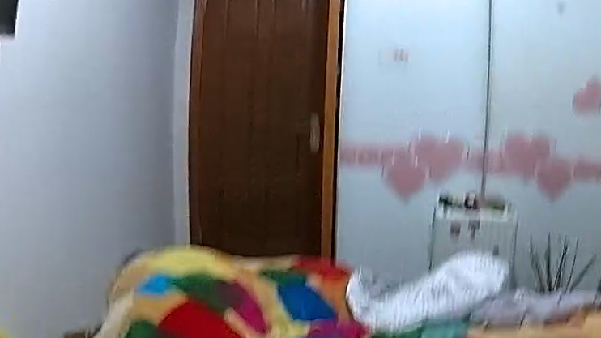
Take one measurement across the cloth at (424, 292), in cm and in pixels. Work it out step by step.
Real span ≈ 42.9 cm
Edges: (348, 306), (507, 278)
Apparent span = √((507 - 348)² + (306 - 278)²) = 161 px
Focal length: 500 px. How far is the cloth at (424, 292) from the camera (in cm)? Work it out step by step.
Distance = focal length · real span / apparent span = 500 · 42.9 / 161 = 133.2 cm
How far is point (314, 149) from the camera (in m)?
2.94
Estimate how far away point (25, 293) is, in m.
1.42
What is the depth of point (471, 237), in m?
2.08
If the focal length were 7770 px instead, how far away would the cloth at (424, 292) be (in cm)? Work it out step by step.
Distance = focal length · real span / apparent span = 7770 · 42.9 / 161 = 2070.4 cm
